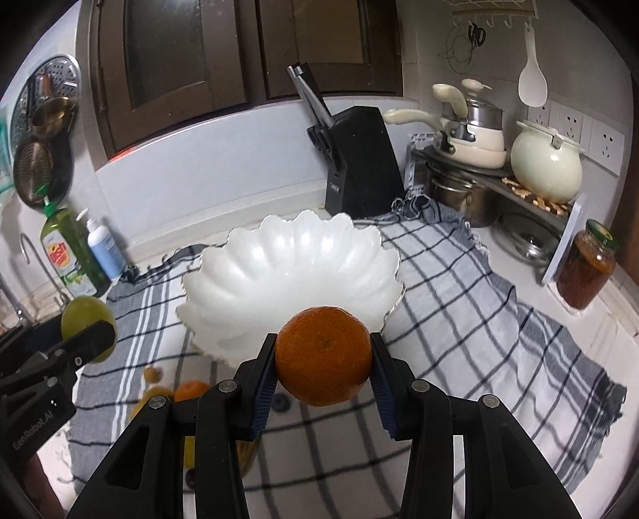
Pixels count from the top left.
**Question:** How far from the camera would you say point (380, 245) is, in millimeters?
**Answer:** 331 mm

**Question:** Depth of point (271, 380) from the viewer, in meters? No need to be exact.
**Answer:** 0.09 m

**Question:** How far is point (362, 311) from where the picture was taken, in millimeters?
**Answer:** 308 mm

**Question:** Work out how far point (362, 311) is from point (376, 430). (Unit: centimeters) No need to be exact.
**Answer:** 15 cm

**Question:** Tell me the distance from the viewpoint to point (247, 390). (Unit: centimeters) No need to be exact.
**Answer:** 7 cm

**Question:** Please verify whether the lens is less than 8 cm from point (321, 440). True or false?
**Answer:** false

